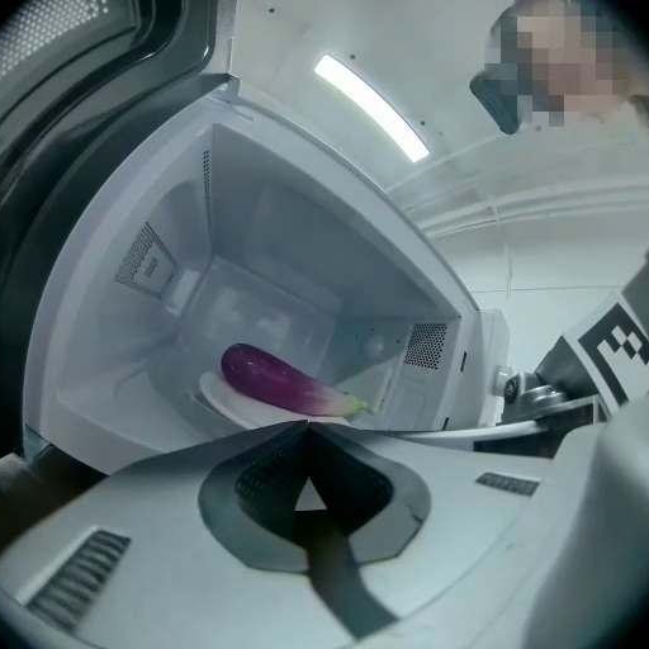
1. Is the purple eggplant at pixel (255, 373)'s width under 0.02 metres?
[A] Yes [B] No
B
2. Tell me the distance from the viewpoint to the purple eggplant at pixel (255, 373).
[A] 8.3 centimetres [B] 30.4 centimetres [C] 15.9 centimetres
C
